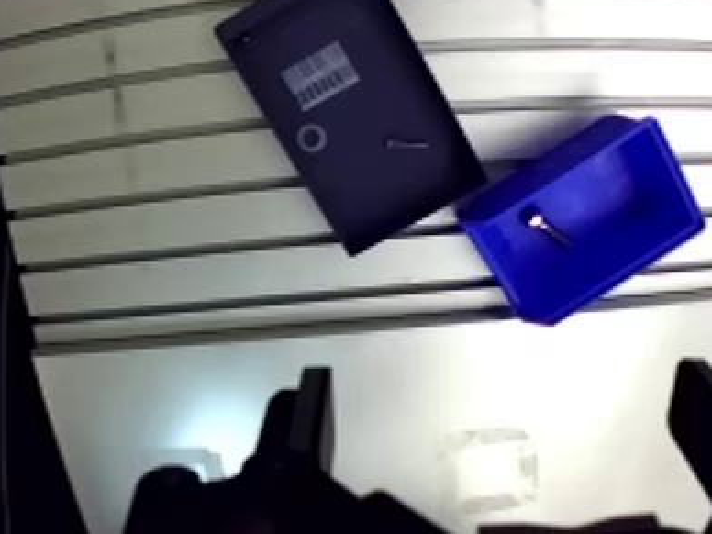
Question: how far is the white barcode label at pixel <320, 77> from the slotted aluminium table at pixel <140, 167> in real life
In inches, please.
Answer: 6.5 in

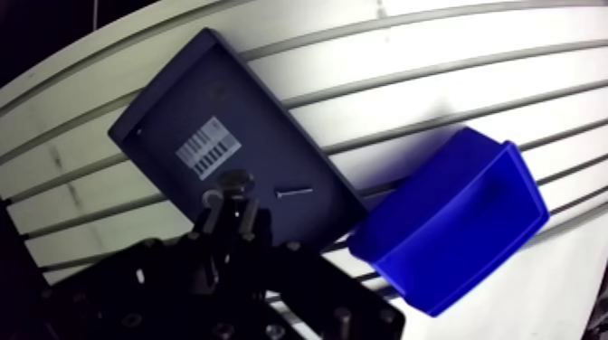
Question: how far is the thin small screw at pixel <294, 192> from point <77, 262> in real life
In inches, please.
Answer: 11.2 in

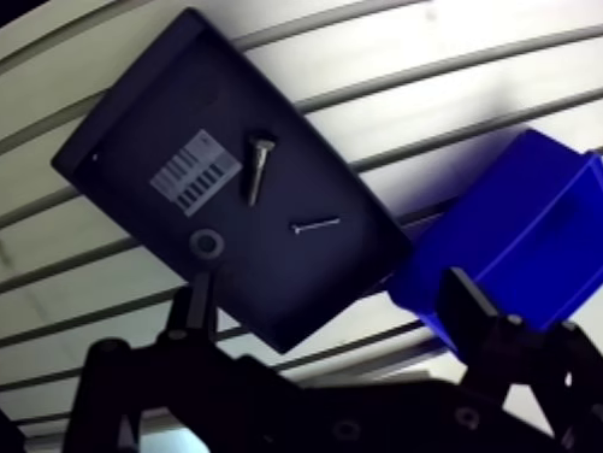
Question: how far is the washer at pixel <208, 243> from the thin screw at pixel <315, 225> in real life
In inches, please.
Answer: 2.9 in

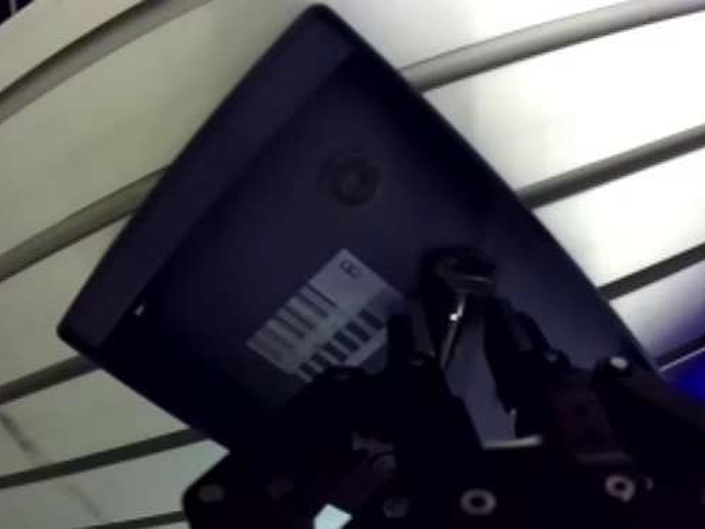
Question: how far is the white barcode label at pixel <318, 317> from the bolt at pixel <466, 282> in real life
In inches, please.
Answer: 2.0 in

